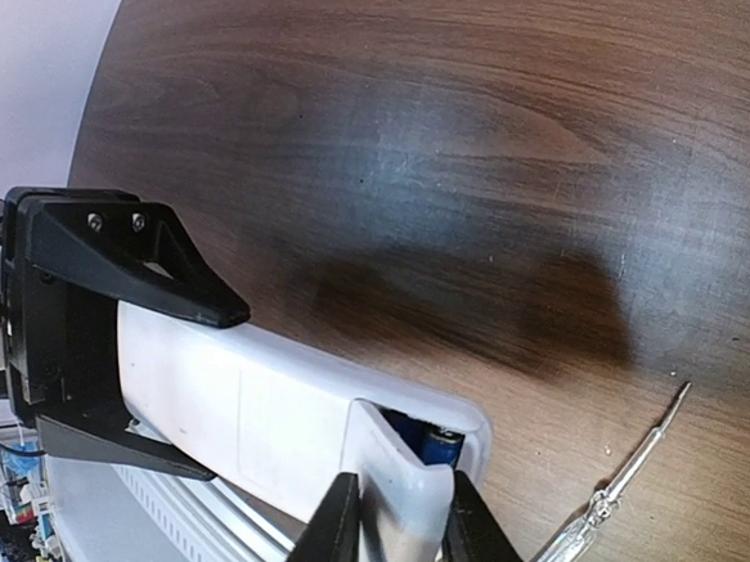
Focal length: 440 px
Does the screwdriver at column 576, row 536 lie on the left-hand or right-hand side of the gripper? Answer: right
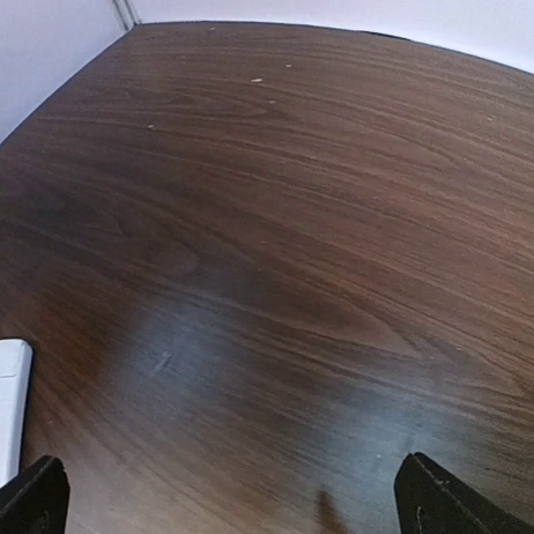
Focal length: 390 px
Does the white remote control at column 4, row 370 lie on the left-hand or right-hand side of the gripper? Answer: left
